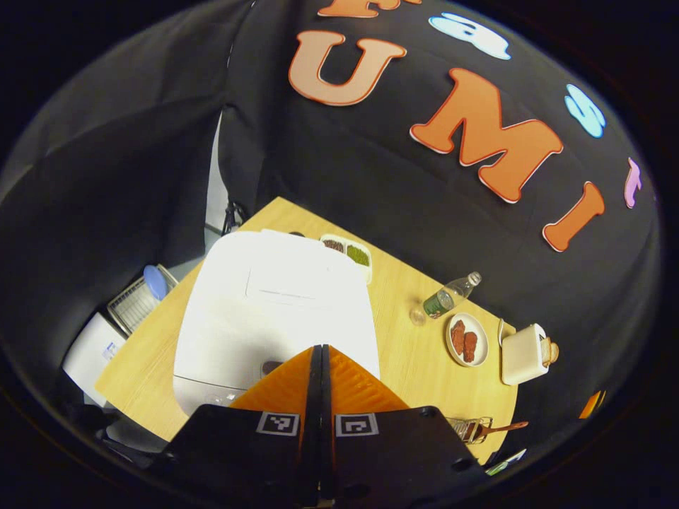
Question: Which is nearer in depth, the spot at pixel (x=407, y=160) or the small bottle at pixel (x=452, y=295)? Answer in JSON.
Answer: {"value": "small bottle at pixel (x=452, y=295)"}

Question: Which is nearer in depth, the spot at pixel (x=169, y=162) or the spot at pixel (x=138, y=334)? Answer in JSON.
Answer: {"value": "spot at pixel (x=138, y=334)"}

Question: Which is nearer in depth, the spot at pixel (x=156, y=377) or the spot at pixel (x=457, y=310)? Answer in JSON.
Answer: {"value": "spot at pixel (x=156, y=377)"}

